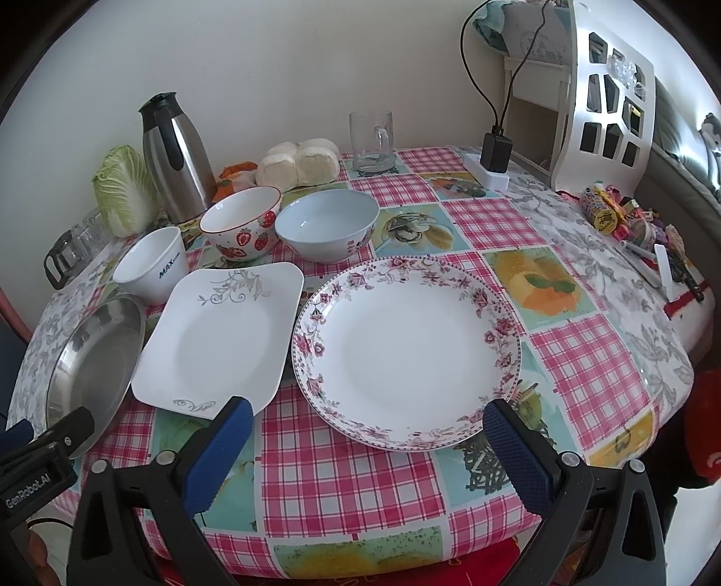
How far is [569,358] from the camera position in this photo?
0.21 metres

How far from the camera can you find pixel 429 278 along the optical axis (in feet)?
0.85

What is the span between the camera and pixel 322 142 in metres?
0.43

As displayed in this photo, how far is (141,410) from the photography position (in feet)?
0.66

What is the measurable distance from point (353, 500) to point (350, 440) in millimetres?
45

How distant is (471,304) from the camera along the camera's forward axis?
0.24 metres

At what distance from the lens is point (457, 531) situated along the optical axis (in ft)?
0.44

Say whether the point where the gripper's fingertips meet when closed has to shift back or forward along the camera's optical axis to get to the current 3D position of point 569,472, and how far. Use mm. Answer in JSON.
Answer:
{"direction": "back", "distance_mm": 76}

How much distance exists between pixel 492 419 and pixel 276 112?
68.9cm

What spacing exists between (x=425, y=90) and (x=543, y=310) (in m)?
0.60

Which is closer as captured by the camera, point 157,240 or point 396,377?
point 396,377

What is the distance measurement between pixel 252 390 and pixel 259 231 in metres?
0.18

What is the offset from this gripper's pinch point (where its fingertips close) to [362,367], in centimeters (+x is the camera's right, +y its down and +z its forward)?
(-0.3, 0.3, 8.9)

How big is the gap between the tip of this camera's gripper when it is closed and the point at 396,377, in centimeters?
8.5

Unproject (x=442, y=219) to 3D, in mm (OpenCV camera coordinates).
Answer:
(105, -134, 351)

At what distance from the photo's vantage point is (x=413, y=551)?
0.13 m

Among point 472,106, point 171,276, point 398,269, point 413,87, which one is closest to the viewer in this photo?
point 398,269

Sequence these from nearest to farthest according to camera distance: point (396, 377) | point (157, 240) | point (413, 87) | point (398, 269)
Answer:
point (396, 377) → point (398, 269) → point (157, 240) → point (413, 87)

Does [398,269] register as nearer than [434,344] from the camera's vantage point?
No

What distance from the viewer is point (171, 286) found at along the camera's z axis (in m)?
0.29

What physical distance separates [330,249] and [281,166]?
26.4cm

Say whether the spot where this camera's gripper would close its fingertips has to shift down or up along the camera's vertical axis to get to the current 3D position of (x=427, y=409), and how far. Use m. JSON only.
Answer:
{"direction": "down", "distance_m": 0.031}

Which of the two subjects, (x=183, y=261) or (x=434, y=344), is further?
(x=183, y=261)

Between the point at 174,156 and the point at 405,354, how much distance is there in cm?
46.9

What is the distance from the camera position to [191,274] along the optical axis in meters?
0.28

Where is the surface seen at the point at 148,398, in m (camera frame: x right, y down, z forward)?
(-0.192, 0.071, 0.181)

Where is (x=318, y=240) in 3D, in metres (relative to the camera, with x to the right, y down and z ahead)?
(-0.053, -0.087, 0.299)
